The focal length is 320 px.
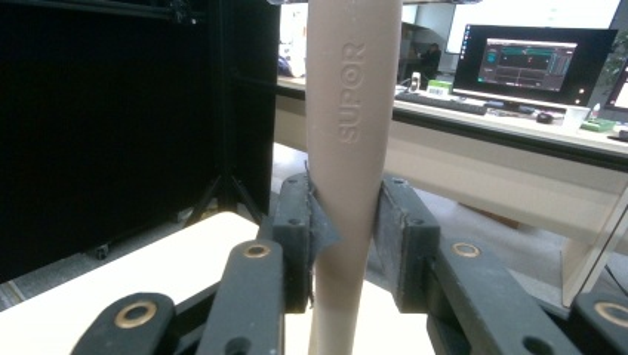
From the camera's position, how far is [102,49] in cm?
95.3

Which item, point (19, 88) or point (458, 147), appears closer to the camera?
point (19, 88)

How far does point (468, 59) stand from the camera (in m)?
1.552

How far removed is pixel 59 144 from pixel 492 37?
1.752 m

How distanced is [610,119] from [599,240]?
51.0cm

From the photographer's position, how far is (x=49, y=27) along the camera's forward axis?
0.847 m

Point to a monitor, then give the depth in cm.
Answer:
(535, 61), 141.3 cm

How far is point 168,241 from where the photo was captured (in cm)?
57.4

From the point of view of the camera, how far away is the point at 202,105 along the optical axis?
4.207 ft

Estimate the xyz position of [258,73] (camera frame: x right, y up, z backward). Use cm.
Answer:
(-21.8, 42.5, -129.4)

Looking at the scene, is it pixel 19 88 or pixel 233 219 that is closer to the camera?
pixel 233 219

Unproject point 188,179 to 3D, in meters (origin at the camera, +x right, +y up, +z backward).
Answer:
(-0.528, -0.005, -1.369)

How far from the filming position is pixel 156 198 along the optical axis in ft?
4.219

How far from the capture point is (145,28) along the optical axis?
3.355 feet

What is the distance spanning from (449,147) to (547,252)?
883 mm

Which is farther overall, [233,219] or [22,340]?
[233,219]

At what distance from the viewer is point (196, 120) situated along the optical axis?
128.4cm

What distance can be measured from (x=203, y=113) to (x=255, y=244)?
1327 mm
